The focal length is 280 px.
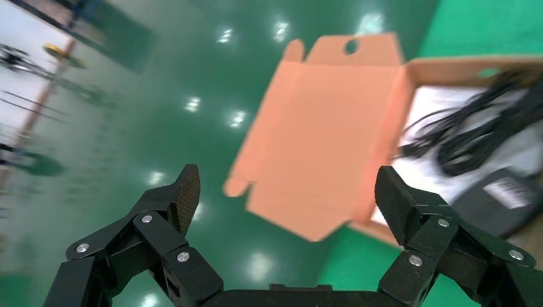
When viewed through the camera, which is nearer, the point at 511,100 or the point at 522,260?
the point at 522,260

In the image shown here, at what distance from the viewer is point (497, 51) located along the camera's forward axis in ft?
1.10

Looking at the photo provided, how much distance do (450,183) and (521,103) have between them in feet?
0.36

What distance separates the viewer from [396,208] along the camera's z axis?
13.2cm

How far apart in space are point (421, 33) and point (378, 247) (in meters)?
0.32

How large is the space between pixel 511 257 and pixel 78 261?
0.14 meters

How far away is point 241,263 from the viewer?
52.8cm

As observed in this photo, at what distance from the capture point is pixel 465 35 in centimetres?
36.4

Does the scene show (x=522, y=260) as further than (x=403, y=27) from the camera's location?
No

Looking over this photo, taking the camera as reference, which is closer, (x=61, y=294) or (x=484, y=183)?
(x=61, y=294)

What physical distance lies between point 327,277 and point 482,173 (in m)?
0.25

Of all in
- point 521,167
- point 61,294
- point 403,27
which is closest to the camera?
point 61,294

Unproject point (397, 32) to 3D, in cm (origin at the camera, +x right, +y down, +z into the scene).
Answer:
(19.7, -19.5, 43.2)

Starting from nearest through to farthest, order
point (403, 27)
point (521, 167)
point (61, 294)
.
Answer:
point (61, 294), point (521, 167), point (403, 27)

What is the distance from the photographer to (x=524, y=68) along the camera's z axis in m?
0.30

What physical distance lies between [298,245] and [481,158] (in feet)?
0.92

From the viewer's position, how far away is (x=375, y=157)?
39.3cm

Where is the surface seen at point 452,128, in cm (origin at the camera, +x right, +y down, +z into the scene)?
(22.5, -3.5, 34.6)

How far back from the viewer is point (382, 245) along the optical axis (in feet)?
1.22

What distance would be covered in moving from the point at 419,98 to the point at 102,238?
40.7cm

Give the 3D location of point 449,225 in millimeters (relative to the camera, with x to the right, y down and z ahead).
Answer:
(66, 26, 103)

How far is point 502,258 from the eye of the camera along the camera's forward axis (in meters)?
0.09

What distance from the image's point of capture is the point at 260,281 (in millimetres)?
489
